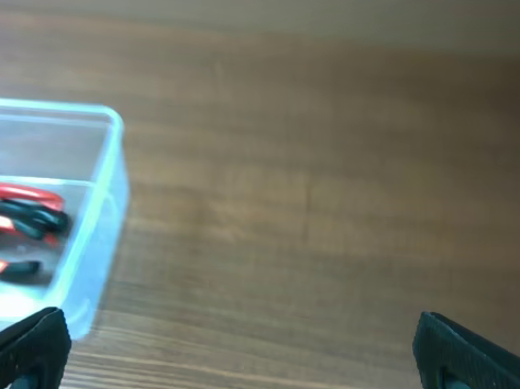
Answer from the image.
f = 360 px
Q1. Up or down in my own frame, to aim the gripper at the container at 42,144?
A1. Down

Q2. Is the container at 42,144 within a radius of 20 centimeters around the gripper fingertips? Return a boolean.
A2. False

